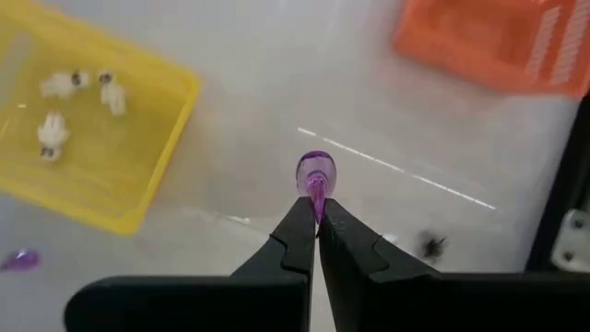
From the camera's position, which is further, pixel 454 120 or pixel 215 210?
pixel 454 120

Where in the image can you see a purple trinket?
[315, 175]

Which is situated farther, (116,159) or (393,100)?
(393,100)

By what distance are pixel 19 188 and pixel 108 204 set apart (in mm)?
49

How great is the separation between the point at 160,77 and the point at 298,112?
10.9 cm

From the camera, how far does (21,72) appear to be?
222mm

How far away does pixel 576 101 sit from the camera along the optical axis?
11.14 inches

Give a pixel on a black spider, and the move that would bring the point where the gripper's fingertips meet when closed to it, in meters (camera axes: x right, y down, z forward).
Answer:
(430, 246), offset (0.113, 0.056, 0.158)

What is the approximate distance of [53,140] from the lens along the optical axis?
223 millimetres

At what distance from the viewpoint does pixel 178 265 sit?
24.6 cm

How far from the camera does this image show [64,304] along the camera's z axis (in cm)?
23.7

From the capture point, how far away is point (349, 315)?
0.237 ft

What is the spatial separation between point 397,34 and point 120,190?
25.2cm

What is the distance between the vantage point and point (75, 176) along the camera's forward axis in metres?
0.23

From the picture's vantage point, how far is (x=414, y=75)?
0.874 feet

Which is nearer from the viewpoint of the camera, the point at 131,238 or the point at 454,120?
the point at 131,238

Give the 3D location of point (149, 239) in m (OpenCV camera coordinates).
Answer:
(-0.117, 0.062, 0.244)

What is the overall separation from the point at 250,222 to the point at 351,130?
11.7cm

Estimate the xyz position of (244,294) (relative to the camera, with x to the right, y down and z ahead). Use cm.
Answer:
(-0.6, 1.5, 3.4)
